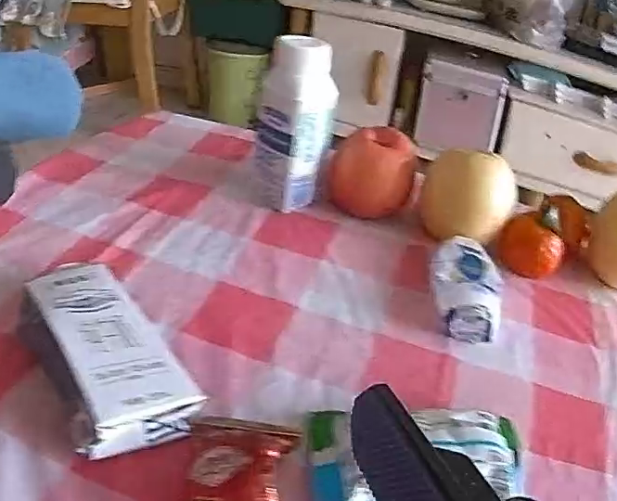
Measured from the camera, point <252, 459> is 9.2 inches away.
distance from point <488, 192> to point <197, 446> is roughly 11.3 inches
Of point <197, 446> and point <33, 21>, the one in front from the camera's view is point <197, 446>.
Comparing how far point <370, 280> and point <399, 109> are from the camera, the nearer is point <370, 280>.
